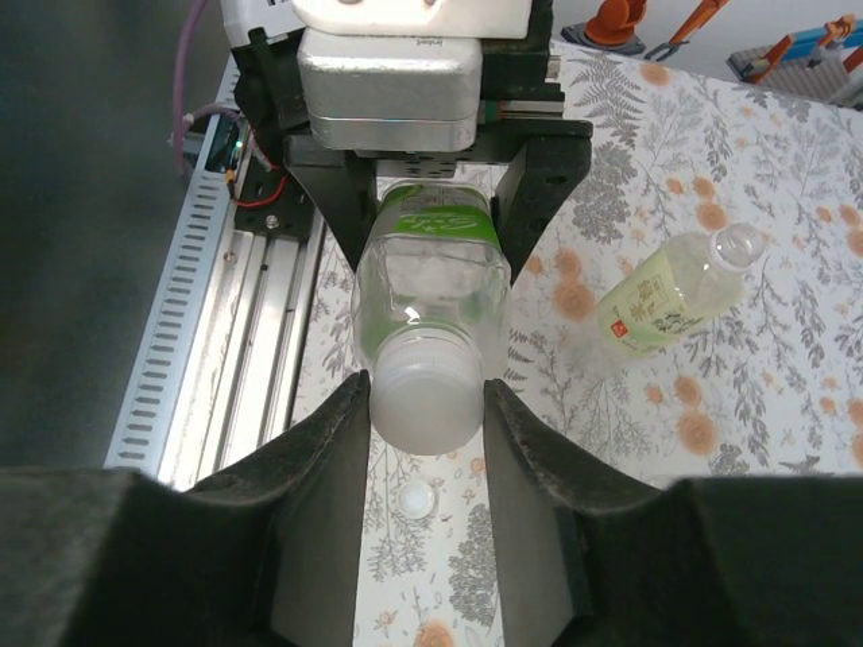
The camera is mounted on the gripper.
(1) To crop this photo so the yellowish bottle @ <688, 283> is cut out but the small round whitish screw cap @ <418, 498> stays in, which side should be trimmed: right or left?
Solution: right
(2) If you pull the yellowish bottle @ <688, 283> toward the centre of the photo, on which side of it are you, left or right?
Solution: left
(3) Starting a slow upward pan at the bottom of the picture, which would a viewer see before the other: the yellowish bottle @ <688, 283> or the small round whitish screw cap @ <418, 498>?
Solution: the small round whitish screw cap
